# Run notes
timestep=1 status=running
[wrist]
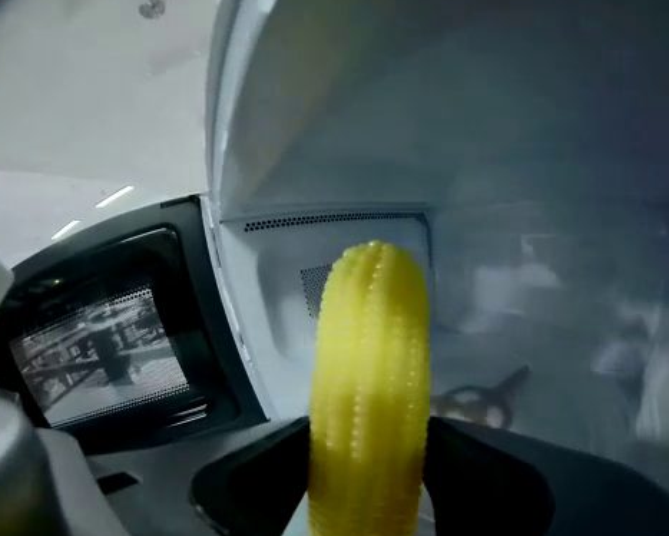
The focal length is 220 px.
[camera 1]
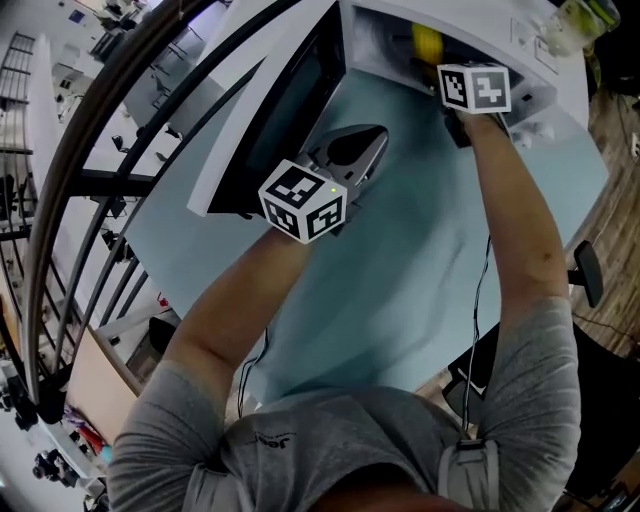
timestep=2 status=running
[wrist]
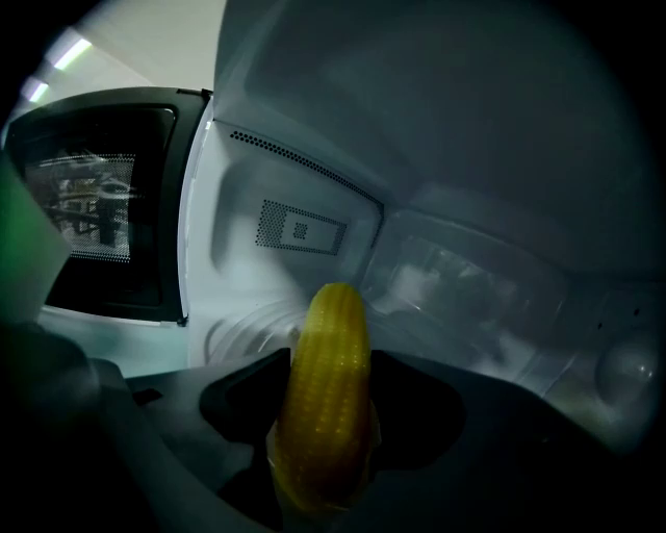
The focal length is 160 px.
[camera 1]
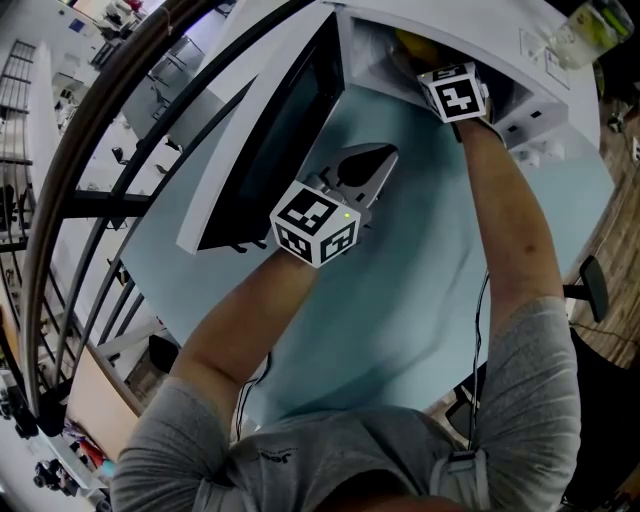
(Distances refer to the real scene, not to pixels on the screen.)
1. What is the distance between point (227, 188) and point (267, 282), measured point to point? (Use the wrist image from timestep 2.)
0.113 metres
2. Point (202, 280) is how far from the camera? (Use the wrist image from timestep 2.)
0.127 metres
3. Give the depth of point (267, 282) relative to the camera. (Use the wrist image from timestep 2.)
0.186 metres
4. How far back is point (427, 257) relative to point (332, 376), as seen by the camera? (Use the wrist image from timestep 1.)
0.236 metres
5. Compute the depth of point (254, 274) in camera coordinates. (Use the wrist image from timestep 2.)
0.171 metres
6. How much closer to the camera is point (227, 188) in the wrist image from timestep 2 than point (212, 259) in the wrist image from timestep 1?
0.061 metres
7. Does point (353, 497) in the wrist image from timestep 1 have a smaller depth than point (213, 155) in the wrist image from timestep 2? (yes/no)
Yes
